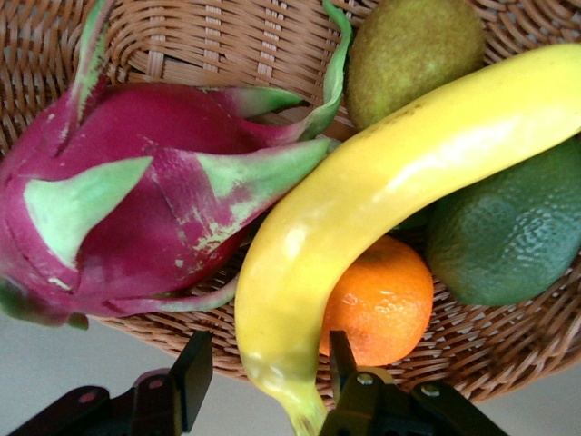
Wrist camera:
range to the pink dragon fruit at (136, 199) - 12.6 centimeters
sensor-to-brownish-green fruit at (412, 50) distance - 14.5 centimeters
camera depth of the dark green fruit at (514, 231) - 14.2 centimeters
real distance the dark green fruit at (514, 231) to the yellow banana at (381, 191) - 6.2 centimeters
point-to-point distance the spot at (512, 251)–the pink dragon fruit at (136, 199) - 14.9 centimeters
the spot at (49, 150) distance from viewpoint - 12.4 centimeters
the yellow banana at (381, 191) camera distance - 12.8 centimeters
